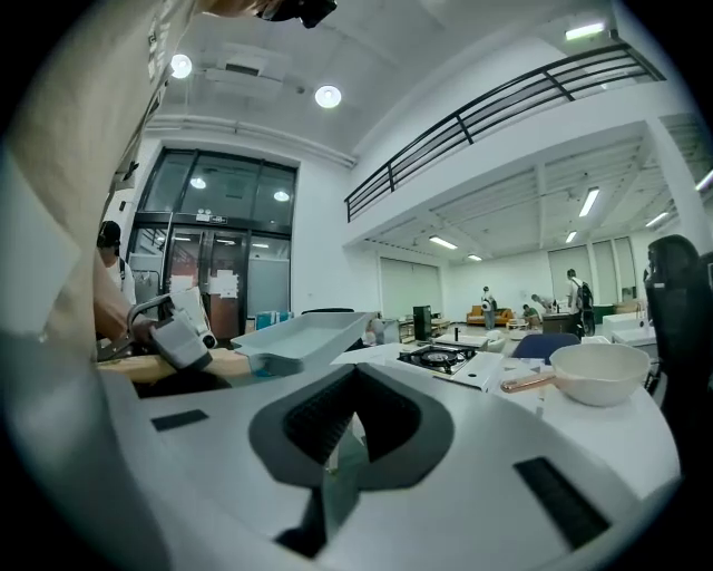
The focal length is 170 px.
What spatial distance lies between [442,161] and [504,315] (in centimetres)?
492.1

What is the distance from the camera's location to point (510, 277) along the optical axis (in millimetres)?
4365

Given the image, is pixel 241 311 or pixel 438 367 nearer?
pixel 438 367

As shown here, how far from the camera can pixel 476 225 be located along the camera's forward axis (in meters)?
3.188

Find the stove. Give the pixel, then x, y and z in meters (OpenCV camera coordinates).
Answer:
(443, 356), at (0.278, 0.236, 0.485)

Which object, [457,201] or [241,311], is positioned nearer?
[457,201]

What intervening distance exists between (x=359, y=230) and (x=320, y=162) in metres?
2.243

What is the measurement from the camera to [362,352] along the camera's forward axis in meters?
0.856

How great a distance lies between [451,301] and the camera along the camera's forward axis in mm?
5901

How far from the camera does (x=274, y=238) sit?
11.085 ft

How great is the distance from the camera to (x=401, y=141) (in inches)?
105.26

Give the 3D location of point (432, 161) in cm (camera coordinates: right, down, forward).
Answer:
(113.2, -183.1, 209.2)

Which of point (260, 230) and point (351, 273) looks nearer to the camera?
point (260, 230)

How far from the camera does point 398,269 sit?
5065mm

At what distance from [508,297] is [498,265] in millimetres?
1090

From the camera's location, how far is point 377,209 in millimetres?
2942

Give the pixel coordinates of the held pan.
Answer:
[302,335]

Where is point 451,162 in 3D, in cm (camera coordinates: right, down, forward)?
(119.1, -152.6, 170.3)

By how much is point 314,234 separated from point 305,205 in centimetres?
69.9
